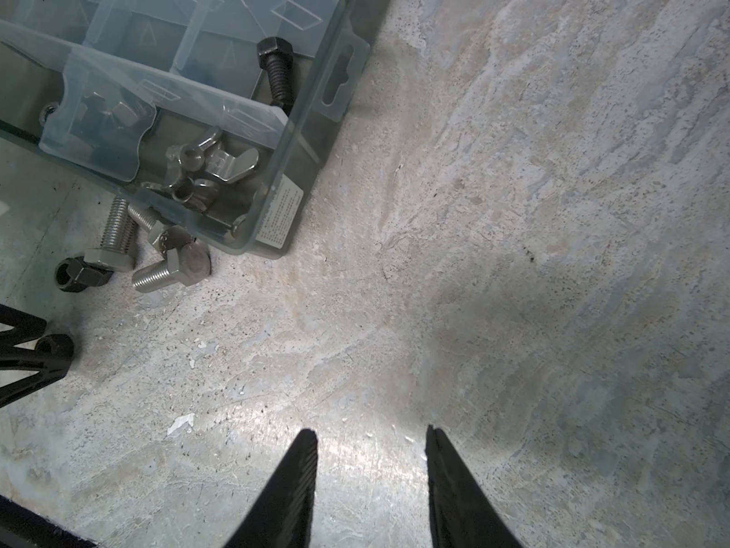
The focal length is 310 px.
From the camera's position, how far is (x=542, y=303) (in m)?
0.16

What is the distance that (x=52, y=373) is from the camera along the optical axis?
21.1 centimetres

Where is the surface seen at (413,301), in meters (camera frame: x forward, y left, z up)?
(0.173, -0.028, -0.015)

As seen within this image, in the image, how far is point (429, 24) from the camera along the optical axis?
19.3 centimetres

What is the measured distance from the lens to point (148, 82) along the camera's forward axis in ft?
0.60

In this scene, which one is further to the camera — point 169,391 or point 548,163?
point 169,391

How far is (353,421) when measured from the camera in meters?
0.17

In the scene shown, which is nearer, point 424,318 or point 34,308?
point 424,318

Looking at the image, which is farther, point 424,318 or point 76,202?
point 76,202

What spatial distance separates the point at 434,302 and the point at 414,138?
9.3 centimetres

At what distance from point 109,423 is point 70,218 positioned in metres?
0.15

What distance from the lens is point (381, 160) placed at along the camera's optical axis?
0.618 ft

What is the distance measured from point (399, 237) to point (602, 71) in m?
0.14

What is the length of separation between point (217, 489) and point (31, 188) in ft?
0.92

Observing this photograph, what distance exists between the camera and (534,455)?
0.491ft

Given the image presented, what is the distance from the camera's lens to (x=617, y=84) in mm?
162

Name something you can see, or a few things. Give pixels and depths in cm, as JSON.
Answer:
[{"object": "black screw", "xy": [276, 71], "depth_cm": 19.5}]

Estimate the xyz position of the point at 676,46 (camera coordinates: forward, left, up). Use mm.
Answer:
(158, -163, 111)
